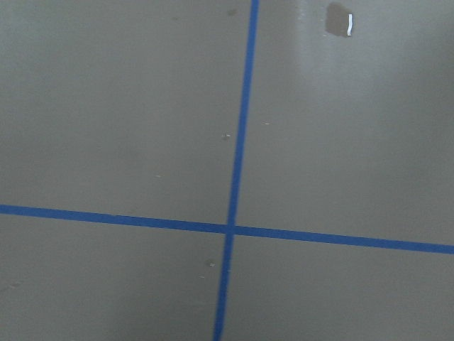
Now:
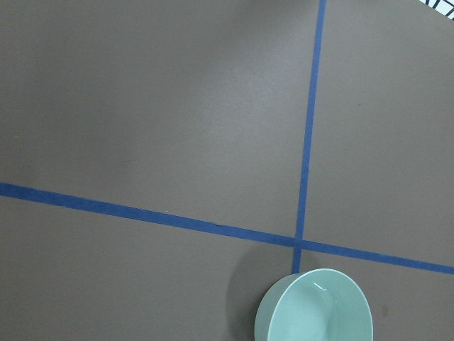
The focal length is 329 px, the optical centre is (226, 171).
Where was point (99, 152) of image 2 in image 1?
[377, 204]
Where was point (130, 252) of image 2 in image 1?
[413, 276]
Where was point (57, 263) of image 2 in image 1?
[368, 287]
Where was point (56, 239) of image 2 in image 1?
[363, 270]
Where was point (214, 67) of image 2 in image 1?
[445, 119]
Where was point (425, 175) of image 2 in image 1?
out of view
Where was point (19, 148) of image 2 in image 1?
[328, 210]
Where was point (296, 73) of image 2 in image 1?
out of view
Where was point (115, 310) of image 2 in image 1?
[411, 319]
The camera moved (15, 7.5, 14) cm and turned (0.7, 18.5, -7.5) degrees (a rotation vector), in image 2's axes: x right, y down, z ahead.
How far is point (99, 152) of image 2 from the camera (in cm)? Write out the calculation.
Same point in image 1: (377, 204)
Lens distortion: small
With the camera's turn undone = (377, 204) rotated by (-0.7, -18.5, 7.5) degrees = (257, 216)
Shift in x = 257 - 99 = 158 px
Pixels from centre = 257 - 226 = 31 px
Depth = (focal length * move right - pixels from centre * move ahead) / shift = (329 * 15 - 31 * 14) / 158 = (4935 - 434) / 158 = 4501 / 158 = 28.5 cm
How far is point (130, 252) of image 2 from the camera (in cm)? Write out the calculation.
Same point in image 1: (413, 276)
Lens distortion: small
With the camera's turn undone = (413, 276) rotated by (-0.7, -18.5, 7.5) degrees = (278, 283)
Shift in x = 278 - 130 = 148 px
Pixels from centre = 278 - 226 = 52 px
Depth = (focal length * move right - pixels from centre * move ahead) / shift = (329 * 15 - 52 * 14) / 148 = (4935 - 728) / 148 = 4207 / 148 = 28.4 cm
